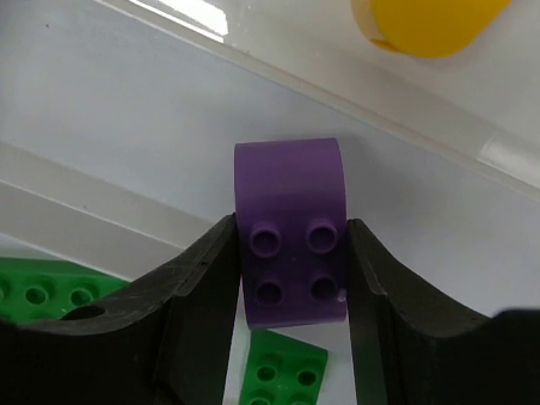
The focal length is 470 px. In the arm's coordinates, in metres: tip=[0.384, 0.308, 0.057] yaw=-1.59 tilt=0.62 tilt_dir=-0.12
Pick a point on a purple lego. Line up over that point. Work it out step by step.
Purple lego: pixel (289, 183)
Going straight down, the gripper lands at: (293, 228)
Gap right in the image ≈ -0.001 m
Gap up in the image ≈ 0.019 m
Image right, in the arm's axes = (cos(yaw), sin(yaw)) = (cos(-1.59), sin(-1.59)) = (-0.019, -1.000)
Image up, in the arm's axes = (-sin(yaw), cos(yaw)) = (1.000, -0.019)
Move = gap right × image right + gap up × image up = -0.001 × (-0.019, -1.000) + 0.019 × (1.000, -0.019) = (0.019, 0.001) m
New position = tip + move = (0.384, 0.308) + (0.019, 0.001) = (0.403, 0.309) m
Distance to move = √(0.019² + 0.001²) = 0.019 m
Lined up already (within 0.02 m)? 0.019 < 0.02, so yes
